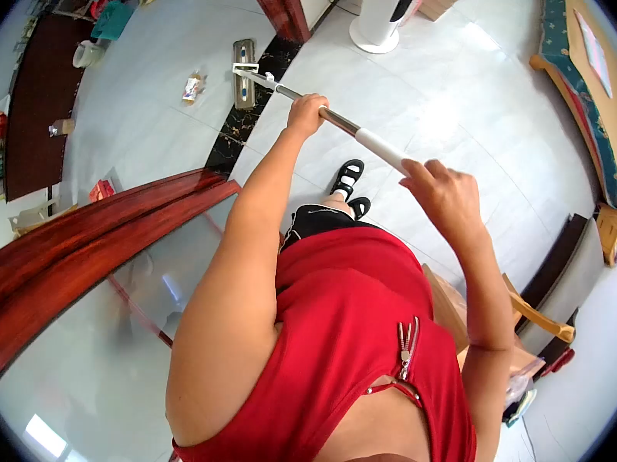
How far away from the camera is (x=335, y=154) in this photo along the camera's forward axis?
4.176ft

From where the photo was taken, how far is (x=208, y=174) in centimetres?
129.2

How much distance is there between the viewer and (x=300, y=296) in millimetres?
266

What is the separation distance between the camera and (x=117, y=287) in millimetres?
442

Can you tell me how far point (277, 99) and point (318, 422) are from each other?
4.367 ft

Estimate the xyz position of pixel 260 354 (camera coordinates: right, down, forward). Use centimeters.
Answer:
(-3.7, 9.9, 16.7)

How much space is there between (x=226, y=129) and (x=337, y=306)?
1.300m

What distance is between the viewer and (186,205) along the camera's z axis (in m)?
0.872

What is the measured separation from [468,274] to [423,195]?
0.123 metres

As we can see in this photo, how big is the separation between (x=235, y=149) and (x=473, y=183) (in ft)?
4.175

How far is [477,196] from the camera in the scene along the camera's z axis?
23.9 cm

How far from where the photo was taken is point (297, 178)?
1288mm

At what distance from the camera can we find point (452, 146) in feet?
3.658

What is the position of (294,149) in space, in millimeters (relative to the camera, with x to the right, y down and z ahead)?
(-27, -151, 422)

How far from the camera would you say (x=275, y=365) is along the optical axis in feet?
0.535

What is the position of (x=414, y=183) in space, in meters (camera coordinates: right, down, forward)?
(0.136, -0.060, 0.278)

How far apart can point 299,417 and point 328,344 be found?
7.4cm
